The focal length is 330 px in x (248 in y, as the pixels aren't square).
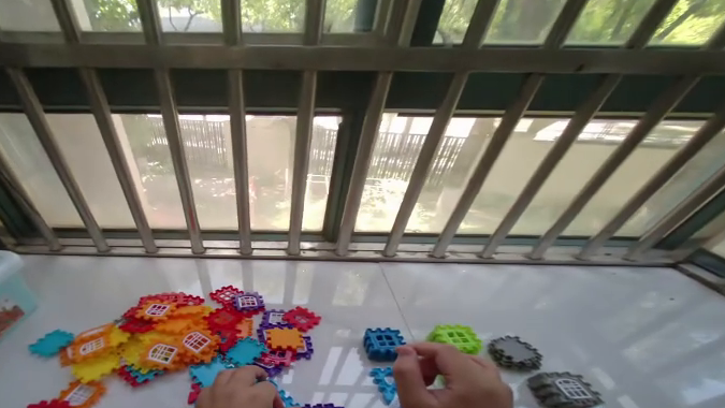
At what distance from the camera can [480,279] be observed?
0.802 meters

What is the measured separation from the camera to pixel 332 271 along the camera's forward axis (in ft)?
2.629

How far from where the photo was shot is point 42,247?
54.4cm

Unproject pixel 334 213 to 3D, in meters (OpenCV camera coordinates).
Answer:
(-0.055, 0.025, 0.694)

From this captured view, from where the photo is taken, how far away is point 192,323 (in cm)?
40.3

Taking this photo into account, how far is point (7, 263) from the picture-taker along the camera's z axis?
361mm

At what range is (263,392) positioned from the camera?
282mm

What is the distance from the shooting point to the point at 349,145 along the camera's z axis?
0.633 m

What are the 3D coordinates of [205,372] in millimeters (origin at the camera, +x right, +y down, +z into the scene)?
(-194, 281, 345)

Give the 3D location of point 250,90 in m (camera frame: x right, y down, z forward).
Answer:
(-0.209, -0.267, 0.673)

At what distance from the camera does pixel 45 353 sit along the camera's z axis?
0.317m

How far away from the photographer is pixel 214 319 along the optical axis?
1.463ft
